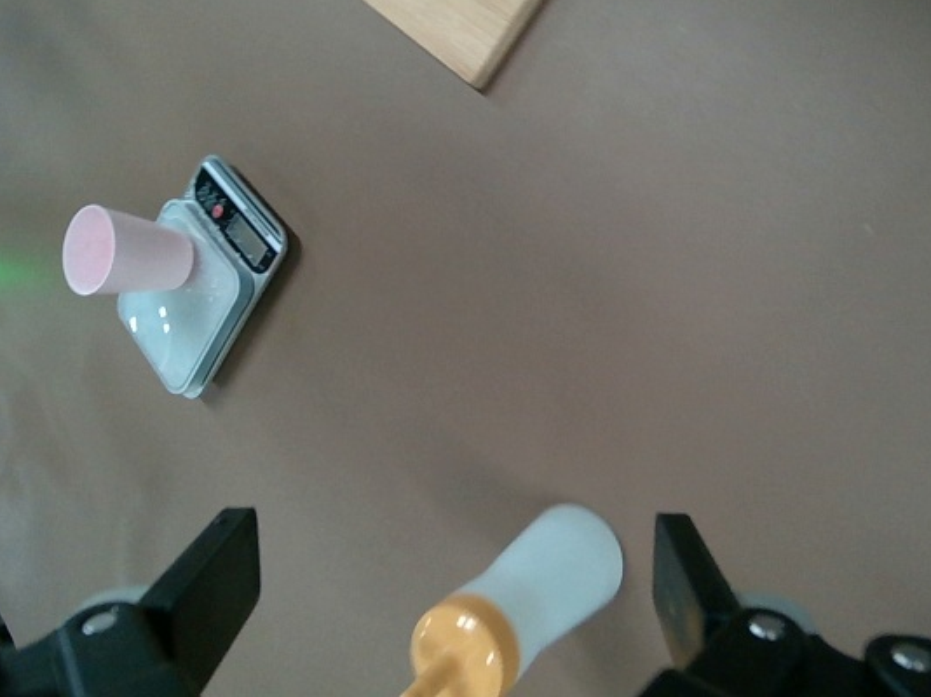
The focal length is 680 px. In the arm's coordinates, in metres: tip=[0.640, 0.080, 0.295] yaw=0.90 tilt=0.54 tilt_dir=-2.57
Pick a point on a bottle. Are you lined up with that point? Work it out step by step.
Bottle: pixel (520, 602)
Going straight down, the gripper lands at: (720, 395)
Offset right in the picture ~ -0.081 m
Offset up in the picture ~ -0.100 m
Picture right, in the arm's axes = (cos(yaw), sin(yaw)) = (cos(0.90), sin(0.90)) = (0.622, 0.783)
Picture up, in the arm's axes = (-sin(yaw), cos(yaw)) = (-0.783, 0.622)
Move = offset right * picture right + offset up * picture up = -0.081 * (0.622, 0.783) + (-0.100) * (-0.783, 0.622) = (0.028, -0.126) m
Goal = tip + move = (0.640, 0.080) + (0.028, -0.126) = (0.668, -0.046) m
Distance to move = sqrt(0.028**2 + (-0.126)**2) = 0.129 m
Lined up (within 0.02 m)? 0.129 >= 0.02, so no
